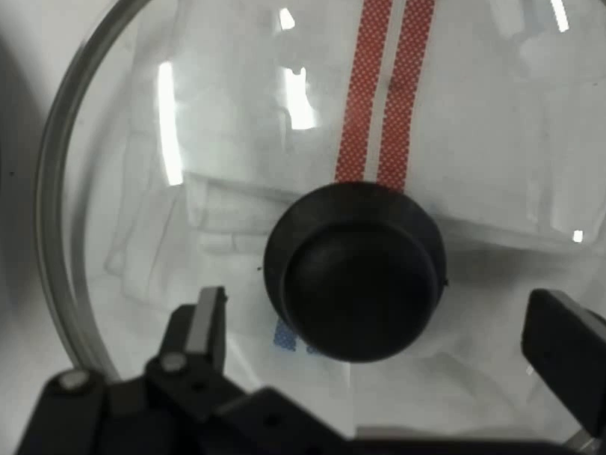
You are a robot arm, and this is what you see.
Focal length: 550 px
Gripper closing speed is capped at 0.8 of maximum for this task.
Question: Tell me whether pixel (15, 99) is closer to the camera than the black knob @ (362, 297). (yes/no)
Answer: No.

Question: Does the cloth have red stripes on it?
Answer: Yes, two red stripes run along the white cloth.

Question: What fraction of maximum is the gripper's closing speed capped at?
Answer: It is capped at 0.8 of maximum.

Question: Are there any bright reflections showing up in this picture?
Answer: Yes, several bright white glare spots show on the clear glass.

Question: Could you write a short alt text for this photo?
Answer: A robot gripper reaches toward the black knob of a clear glass lid resting over a folded white cloth with red stripes.

Question: Quick one: pixel (57, 412) nearer the lens than pixel (545, 43)? (yes/no)
Answer: Yes.

